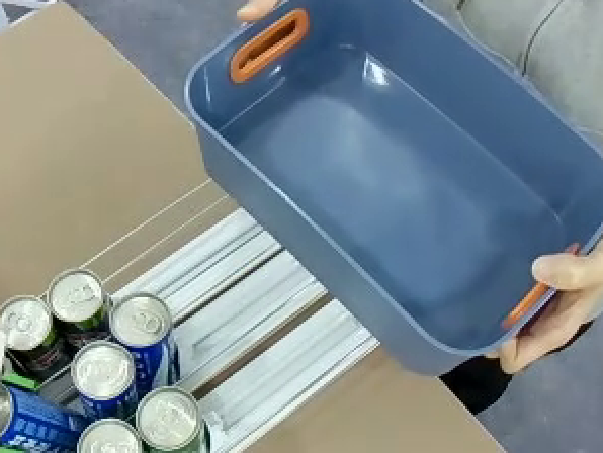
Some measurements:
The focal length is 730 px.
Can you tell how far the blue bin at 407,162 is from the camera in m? 0.601 metres
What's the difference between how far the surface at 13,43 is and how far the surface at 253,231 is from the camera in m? 0.129 metres
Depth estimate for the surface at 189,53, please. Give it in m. 2.061 metres
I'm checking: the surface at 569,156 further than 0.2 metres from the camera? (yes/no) yes
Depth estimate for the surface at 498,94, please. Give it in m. 0.549 metres
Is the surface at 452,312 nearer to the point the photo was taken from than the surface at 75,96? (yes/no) yes
